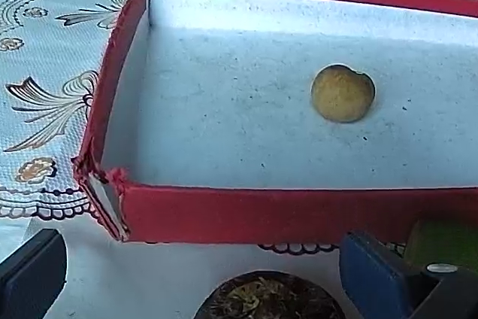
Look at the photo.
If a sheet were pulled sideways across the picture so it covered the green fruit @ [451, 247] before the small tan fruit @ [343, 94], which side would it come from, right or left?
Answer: right
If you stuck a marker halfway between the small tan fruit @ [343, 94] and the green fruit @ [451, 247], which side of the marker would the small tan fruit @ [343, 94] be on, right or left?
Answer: left
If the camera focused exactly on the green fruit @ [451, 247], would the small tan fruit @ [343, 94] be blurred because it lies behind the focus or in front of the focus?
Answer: behind the focus
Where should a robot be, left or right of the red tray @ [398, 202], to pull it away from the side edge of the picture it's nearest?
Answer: left
